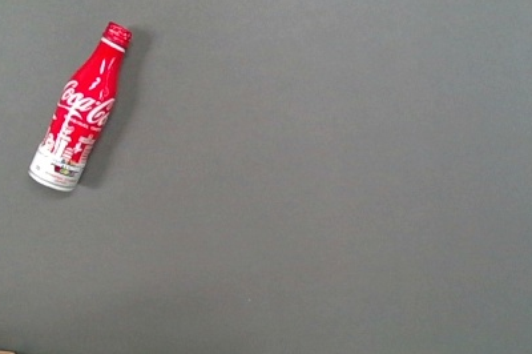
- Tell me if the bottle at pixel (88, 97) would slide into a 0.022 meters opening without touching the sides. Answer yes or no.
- no
